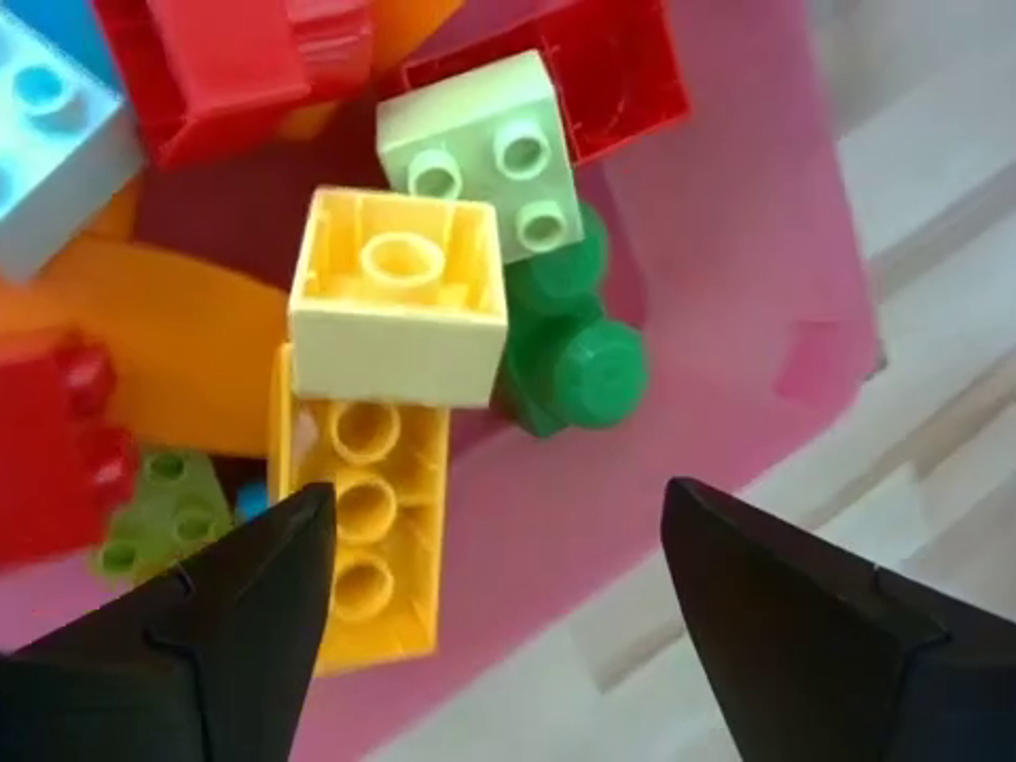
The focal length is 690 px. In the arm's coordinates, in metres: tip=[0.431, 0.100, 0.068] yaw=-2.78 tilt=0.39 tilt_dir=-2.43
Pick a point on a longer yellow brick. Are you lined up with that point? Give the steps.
Longer yellow brick: at (358, 509)
Where the gripper would land: (447, 457)
Gap right in the image ≈ -0.017 m
Gap up in the image ≈ -0.010 m
Image right, in the arm's axes = (cos(yaw), sin(yaw)) = (cos(-2.78), sin(-2.78)) = (-0.935, -0.354)
Image up, in the arm's axes = (-sin(yaw), cos(yaw)) = (0.354, -0.935)
Move = gap right · image right + gap up · image up = -0.017 · (-0.935, -0.354) + (-0.010) · (0.354, -0.935) = (0.012, 0.015) m
New position = tip + move = (0.431, 0.100) + (0.012, 0.015) = (0.443, 0.115) m
Distance to move = √(0.012² + 0.015²) = 0.019 m
Lined up (within 0.02 m)? 0.019 < 0.02, so yes
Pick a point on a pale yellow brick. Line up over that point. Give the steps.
Pale yellow brick: at (398, 299)
Where the gripper would land: (447, 457)
Gap right in the image ≈ -0.015 m
Gap up in the image ≈ 0.032 m
Image right, in the arm's axes = (cos(yaw), sin(yaw)) = (cos(-2.78), sin(-2.78)) = (-0.935, -0.354)
Image up, in the arm's axes = (-sin(yaw), cos(yaw)) = (0.354, -0.935)
Move = gap right · image right + gap up · image up = -0.015 · (-0.935, -0.354) + 0.032 · (0.354, -0.935) = (0.025, -0.025) m
New position = tip + move = (0.431, 0.100) + (0.025, -0.025) = (0.456, 0.075) m
Distance to move = √(0.025² + (-0.025)²) = 0.035 m
Lined up to begin with (within 0.02 m)? 0.035 ≥ 0.02, so no
